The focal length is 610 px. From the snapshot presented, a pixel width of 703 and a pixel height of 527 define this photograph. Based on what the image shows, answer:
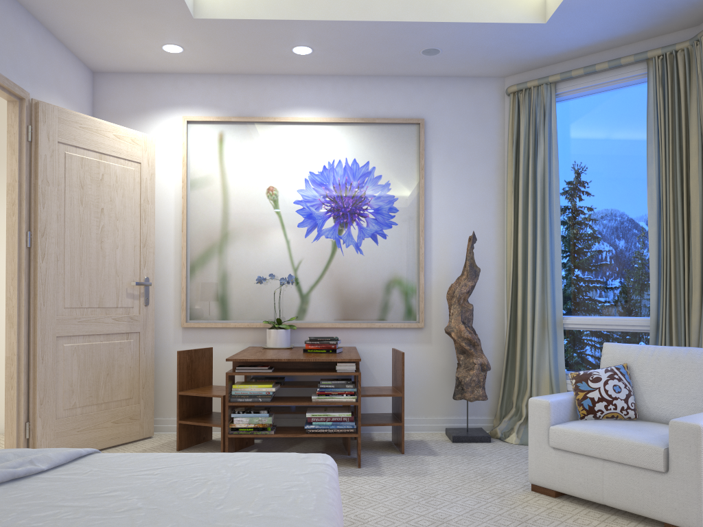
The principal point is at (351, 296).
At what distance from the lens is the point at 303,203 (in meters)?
4.24

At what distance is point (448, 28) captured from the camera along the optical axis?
11.6ft

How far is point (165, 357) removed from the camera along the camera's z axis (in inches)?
166

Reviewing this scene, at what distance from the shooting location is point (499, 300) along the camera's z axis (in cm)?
428

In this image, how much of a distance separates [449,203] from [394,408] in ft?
4.87

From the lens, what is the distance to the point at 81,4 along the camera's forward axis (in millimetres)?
3251

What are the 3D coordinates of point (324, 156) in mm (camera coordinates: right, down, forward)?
(-189, -973, 4245)

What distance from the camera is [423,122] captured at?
4.25 m

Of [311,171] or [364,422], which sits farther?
[311,171]

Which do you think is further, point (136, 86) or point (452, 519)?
point (136, 86)

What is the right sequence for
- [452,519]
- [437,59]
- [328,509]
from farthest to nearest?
1. [437,59]
2. [452,519]
3. [328,509]

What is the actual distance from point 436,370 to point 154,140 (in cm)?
249

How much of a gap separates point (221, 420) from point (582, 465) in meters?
1.99

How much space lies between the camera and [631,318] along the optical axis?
3734 millimetres

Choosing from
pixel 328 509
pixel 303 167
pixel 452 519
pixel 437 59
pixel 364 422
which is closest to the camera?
pixel 328 509

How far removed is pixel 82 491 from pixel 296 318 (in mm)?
2996

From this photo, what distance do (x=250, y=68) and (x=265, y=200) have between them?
2.92 ft

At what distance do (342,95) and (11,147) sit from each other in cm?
212

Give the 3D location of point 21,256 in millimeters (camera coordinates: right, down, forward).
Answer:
(-1786, -212, 3291)

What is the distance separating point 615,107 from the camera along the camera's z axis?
3859 mm

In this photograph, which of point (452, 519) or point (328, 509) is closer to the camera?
point (328, 509)

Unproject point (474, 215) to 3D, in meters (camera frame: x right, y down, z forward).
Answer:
(0.87, -0.57, 4.28)

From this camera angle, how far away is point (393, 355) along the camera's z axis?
3945mm
